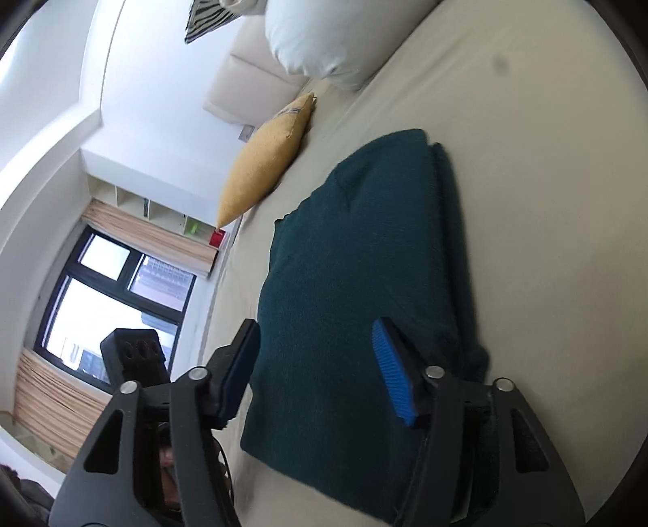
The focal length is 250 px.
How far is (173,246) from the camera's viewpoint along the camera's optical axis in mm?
2657

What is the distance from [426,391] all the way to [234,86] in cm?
239.8

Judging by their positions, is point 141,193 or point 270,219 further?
point 141,193

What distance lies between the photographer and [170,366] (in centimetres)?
236.9

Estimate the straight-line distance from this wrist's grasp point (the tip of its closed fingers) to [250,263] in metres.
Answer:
0.439

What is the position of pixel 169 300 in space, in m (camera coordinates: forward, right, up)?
(2.760, -1.895, -0.449)

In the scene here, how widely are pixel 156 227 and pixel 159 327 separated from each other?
1.226 m

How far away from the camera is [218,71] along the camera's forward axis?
1.561 meters

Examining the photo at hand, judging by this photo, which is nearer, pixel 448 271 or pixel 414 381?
pixel 414 381

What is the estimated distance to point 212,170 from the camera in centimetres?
237.2

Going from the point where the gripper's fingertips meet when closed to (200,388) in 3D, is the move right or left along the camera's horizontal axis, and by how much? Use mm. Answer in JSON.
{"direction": "left", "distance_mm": 39}

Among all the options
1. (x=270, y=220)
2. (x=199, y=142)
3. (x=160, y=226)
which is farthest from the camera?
(x=160, y=226)

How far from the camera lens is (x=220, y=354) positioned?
3.34 inches

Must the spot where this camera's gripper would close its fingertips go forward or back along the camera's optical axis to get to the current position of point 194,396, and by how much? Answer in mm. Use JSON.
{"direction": "back", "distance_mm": 67}

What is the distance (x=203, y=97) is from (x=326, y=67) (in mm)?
2293

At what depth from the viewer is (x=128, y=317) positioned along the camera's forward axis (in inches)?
95.48

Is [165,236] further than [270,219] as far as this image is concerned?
Yes

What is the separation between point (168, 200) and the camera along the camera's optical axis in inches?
92.48

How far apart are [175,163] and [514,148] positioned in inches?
111.68

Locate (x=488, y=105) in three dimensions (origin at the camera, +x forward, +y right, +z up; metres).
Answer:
(0.112, 0.111, 0.104)

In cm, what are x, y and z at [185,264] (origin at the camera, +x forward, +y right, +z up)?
(273.0, -161.4, 1.1)

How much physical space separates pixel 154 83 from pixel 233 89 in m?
0.947

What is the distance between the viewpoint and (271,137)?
2.238ft

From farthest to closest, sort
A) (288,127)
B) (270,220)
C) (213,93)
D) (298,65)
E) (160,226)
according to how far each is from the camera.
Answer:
(160,226), (213,93), (288,127), (270,220), (298,65)

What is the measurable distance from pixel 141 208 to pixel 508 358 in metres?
3.506

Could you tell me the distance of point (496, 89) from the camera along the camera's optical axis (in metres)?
0.107

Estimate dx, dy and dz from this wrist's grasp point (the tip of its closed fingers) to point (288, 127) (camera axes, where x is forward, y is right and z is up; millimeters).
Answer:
(537, -93, 443)
